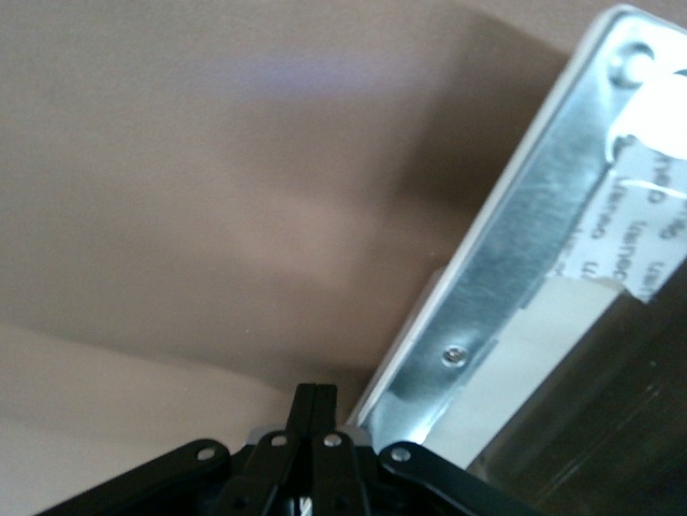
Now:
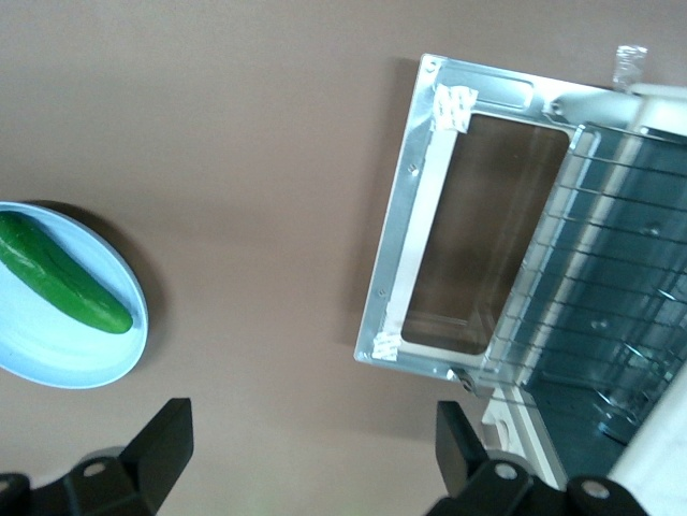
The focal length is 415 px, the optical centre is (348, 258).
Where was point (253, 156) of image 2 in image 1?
[35, 195]
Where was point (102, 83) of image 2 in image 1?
out of view
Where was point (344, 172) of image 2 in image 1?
[268, 279]
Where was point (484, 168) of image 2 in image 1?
[601, 334]
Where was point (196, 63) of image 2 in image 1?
out of view
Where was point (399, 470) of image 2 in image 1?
out of view
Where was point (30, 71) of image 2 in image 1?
out of view
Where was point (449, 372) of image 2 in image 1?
out of view
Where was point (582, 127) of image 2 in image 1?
out of view
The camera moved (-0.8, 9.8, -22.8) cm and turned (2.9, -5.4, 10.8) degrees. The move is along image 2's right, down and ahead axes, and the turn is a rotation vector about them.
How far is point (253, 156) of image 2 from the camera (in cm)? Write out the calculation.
Same point in image 1: (35, 195)
Lens distortion: small
With the camera's turn undone = (35, 195) rotated by (-2.9, 5.4, -10.8) degrees = (89, 272)
Disparity in x = 89 - 253 = -164 px
Pixels from centre = 89 - 348 = -259 px
Depth = (focal length × move right - pixels from centre × move ahead) / disparity = (415 × (-0.8) - (-259) × (-22.8)) / (-164) = (-332 - 5905.2) / (-164) = -6237.2 / (-164) = 38.0 cm
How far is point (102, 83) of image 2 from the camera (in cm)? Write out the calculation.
Same point in image 1: out of view, so can't triangulate
Estimated depth ≈ 35.5 cm
